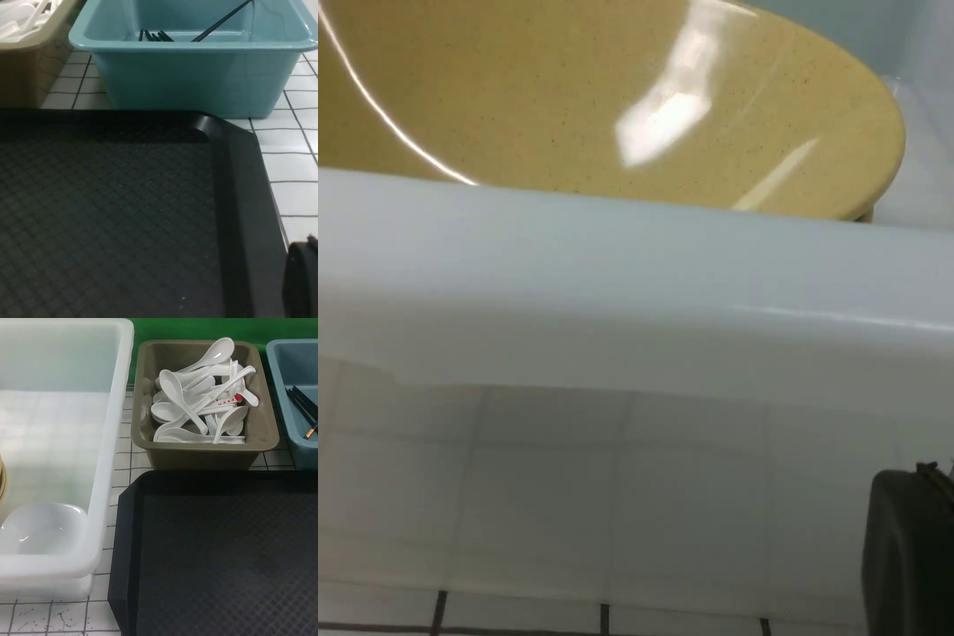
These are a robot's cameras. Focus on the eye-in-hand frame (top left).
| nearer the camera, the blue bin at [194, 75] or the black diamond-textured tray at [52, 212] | the black diamond-textured tray |
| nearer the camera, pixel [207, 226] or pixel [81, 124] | pixel [207, 226] |
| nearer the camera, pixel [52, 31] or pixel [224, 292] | pixel [224, 292] |
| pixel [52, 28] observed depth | 0.40 meters |
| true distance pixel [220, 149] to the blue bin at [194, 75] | 0.08 meters |
